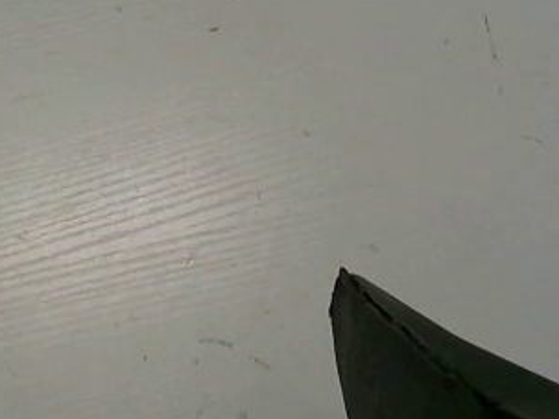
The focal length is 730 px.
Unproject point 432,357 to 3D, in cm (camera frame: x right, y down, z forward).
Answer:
(2.1, 2.0, 10.3)

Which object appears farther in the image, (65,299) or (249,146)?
(249,146)

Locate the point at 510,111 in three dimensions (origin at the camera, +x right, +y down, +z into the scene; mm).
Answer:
(114, -49, 385)

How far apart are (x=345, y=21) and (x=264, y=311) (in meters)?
0.157

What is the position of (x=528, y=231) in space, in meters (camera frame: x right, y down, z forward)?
(0.119, 0.011, 0.372)

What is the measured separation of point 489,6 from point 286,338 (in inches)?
8.01

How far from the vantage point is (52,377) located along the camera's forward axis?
1.093 feet

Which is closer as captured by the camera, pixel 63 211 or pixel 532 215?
pixel 63 211

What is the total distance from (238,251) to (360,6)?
146 mm

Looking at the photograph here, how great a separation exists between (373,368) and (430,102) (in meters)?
0.277

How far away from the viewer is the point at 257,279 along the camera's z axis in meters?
0.353

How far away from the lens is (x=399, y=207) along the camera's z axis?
1.208ft

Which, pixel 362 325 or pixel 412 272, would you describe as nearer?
pixel 362 325

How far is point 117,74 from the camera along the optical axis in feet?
1.211

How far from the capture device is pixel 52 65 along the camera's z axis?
36.7 centimetres

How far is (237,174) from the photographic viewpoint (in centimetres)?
36.4

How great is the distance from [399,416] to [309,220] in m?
0.253

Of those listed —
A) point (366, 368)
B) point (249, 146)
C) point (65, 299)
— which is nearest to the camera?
point (366, 368)

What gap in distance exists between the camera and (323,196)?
36.6cm

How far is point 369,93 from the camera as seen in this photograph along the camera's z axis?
380 millimetres

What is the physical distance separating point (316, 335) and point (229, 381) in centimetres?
4.7

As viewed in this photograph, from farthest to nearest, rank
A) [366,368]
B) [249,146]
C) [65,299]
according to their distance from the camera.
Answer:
[249,146] → [65,299] → [366,368]

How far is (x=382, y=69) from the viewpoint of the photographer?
38.3cm
